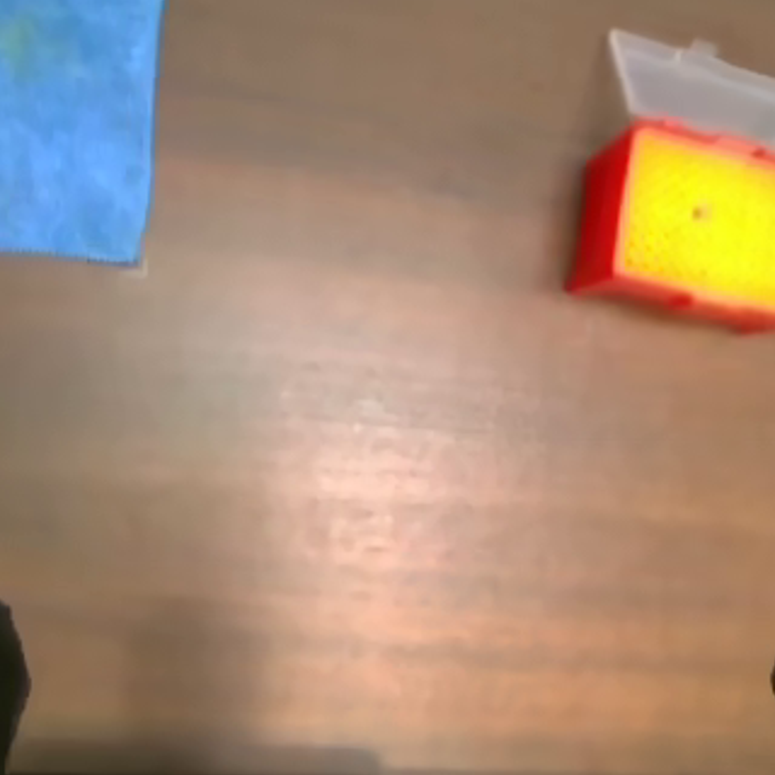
Query: What lateral offset do the fingertips have to make up to be aligned with the orange tip box at (705, 216)?
Result: 148 mm right.
Query: The blue cloth at (6, 124), left of the hand or right of it?
Result: Left.
Query: What's the forward offset of the orange tip box at (705, 216) from the fingertips along the tool axis?
Result: 340 mm.
Query: How far is the blue cloth at (6, 124) in front of your fingers, counting only the gripper's forward direction?
Result: 321 mm.
